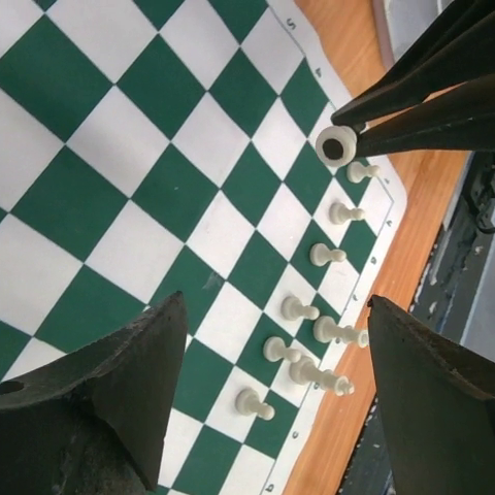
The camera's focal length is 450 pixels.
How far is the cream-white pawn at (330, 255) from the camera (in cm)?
31.2
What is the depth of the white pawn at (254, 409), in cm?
27.2
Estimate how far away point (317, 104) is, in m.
0.302
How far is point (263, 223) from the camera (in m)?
0.275
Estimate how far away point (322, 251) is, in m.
0.306
